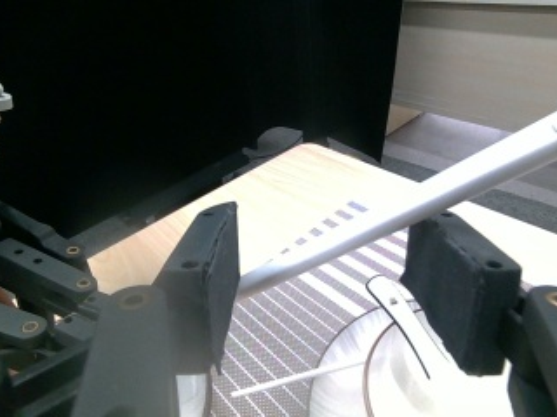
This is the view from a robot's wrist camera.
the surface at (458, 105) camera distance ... 1.50m
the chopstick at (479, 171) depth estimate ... 0.07m
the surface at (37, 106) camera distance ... 1.11m
